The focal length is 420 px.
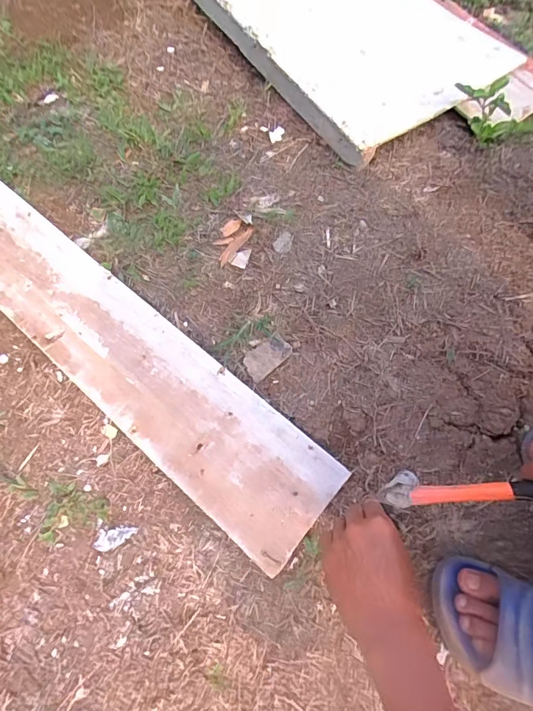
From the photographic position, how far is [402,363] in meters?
0.620

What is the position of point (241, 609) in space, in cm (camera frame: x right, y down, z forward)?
(-3.0, 30.0, 49.7)

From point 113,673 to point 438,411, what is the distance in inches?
20.21

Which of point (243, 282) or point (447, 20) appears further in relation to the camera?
point (447, 20)

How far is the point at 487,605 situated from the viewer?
45.9cm

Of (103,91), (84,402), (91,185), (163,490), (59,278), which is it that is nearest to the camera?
(163,490)

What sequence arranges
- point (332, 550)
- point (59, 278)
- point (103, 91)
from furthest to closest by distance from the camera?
point (103, 91)
point (59, 278)
point (332, 550)

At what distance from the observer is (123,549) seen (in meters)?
0.531

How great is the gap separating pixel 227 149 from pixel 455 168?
1.412 feet

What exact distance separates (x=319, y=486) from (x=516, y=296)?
1.418 ft

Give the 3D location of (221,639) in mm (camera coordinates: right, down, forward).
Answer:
(-52, 326, 482)

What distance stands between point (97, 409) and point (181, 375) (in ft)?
0.432

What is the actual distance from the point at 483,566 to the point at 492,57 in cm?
92.4

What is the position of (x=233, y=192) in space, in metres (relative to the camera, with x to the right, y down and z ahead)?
(-0.059, -0.294, 0.758)

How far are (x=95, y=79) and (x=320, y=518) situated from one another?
96.4 cm

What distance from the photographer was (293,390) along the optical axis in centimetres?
61.0

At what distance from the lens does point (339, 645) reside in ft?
1.569

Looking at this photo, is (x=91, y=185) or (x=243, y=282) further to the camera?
(x=91, y=185)

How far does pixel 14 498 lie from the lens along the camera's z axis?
0.568 m

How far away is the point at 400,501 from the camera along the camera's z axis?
1.581ft

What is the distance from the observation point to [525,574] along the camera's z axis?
506 millimetres

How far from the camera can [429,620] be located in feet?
1.585

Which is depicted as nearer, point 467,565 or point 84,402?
point 467,565
